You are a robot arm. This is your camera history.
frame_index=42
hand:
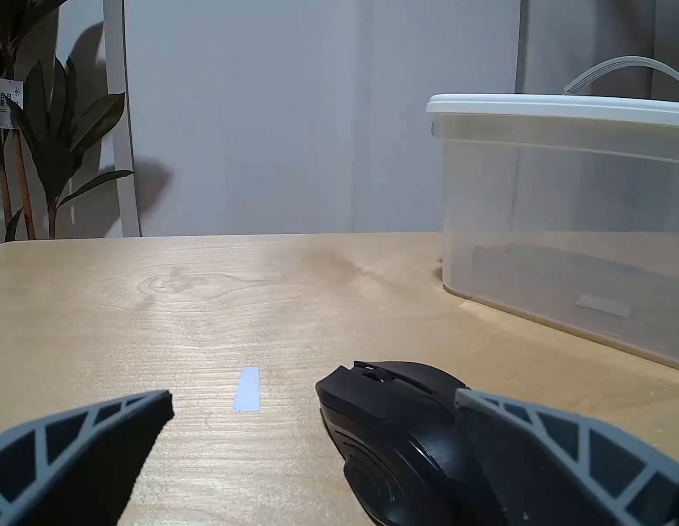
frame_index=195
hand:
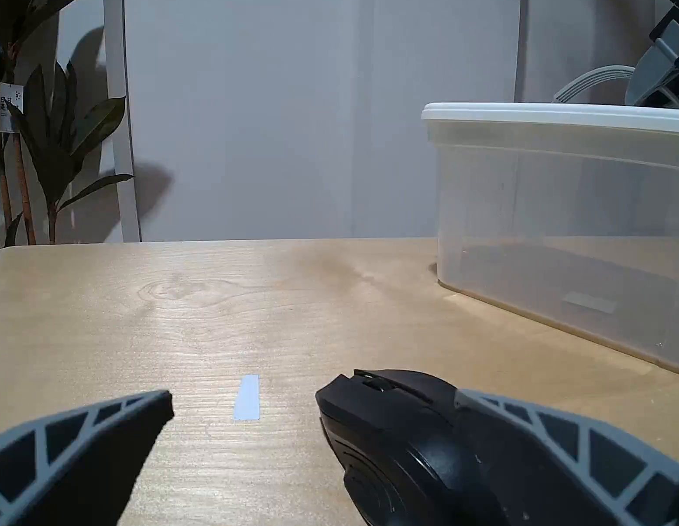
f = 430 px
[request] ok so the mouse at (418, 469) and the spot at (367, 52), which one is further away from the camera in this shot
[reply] the spot at (367, 52)
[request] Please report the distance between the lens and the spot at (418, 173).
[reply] 1442 mm
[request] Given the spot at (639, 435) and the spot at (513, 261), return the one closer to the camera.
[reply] the spot at (639, 435)
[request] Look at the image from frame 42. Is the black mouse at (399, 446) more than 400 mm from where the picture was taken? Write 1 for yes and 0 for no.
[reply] 0
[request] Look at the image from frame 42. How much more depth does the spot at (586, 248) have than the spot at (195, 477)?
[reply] 109 mm
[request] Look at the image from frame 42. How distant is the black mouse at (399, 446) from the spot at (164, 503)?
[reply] 100 mm
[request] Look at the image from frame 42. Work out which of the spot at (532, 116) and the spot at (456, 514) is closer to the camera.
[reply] the spot at (456, 514)
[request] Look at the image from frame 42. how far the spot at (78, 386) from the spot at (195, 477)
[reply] 111 mm
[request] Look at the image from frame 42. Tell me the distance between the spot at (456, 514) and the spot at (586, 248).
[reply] 218 mm
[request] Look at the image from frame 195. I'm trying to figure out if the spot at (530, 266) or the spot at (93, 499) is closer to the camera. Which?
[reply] the spot at (93, 499)
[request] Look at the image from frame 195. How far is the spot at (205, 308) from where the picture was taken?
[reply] 357 mm
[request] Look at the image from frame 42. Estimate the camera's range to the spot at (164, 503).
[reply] 162 mm
